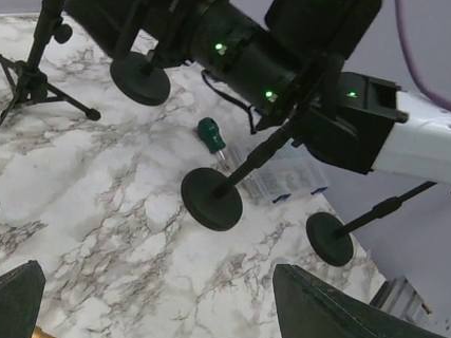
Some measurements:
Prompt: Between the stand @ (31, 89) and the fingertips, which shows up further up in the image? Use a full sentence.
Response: In the image, the stand @ (31, 89) appears further up.

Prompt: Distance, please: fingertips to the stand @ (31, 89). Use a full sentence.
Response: The distance from the fingertips to the stand @ (31, 89) is 17.1 inches.

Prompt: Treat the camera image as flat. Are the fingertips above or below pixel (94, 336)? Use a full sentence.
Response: The fingertips appear above pixel (94, 336) in the camera image.

